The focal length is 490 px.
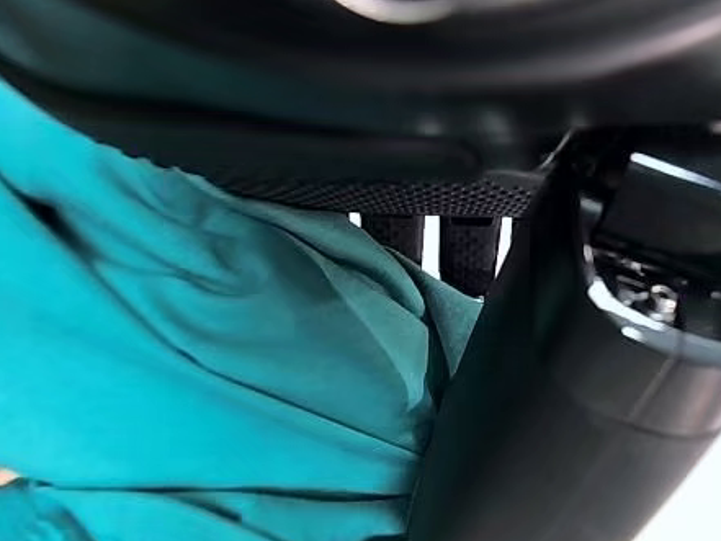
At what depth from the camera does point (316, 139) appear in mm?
66

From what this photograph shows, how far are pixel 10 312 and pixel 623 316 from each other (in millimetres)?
124

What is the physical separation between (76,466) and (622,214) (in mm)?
119

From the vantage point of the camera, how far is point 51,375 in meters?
0.118

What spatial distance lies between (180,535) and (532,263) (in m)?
0.090

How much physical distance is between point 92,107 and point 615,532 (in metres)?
0.100

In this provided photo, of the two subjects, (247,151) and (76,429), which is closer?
(247,151)

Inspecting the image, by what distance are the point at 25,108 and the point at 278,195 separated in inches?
2.23

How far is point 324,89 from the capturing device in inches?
2.31

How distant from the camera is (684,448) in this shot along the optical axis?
0.206ft

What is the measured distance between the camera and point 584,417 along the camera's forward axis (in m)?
0.066

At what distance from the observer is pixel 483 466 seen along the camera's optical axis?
0.272 feet

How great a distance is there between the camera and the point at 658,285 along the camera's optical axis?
6.0 centimetres

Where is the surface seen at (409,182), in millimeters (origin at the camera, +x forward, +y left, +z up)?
(79, -8, 14)

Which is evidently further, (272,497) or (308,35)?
(272,497)

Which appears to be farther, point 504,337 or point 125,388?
point 125,388

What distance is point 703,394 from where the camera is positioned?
2.19 inches

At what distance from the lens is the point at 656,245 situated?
6.1 cm

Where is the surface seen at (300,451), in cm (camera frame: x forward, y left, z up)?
(10.1, 1.2, -3.7)

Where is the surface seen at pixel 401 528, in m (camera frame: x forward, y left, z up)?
(0.102, -0.008, -0.056)

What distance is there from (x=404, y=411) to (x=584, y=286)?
0.052 meters
